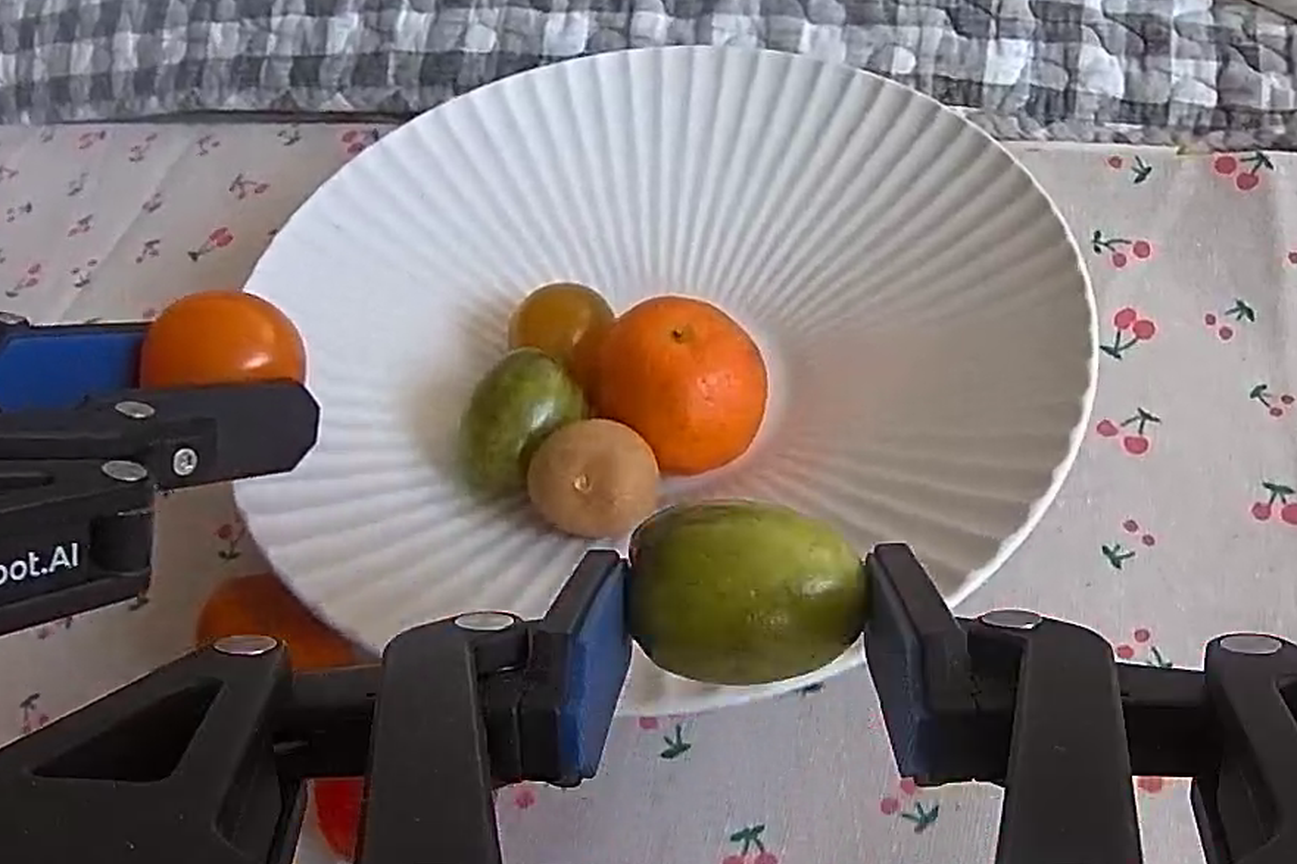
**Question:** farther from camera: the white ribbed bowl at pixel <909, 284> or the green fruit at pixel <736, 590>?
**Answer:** The white ribbed bowl

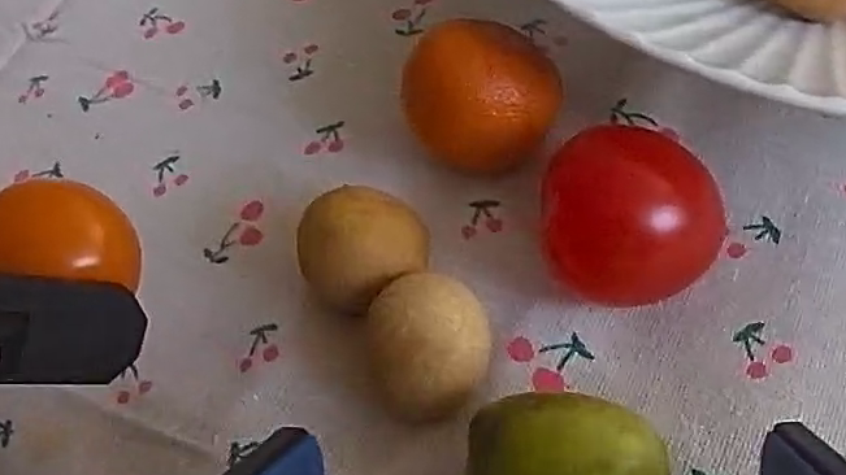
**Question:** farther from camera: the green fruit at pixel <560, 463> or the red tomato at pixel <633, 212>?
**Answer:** The red tomato

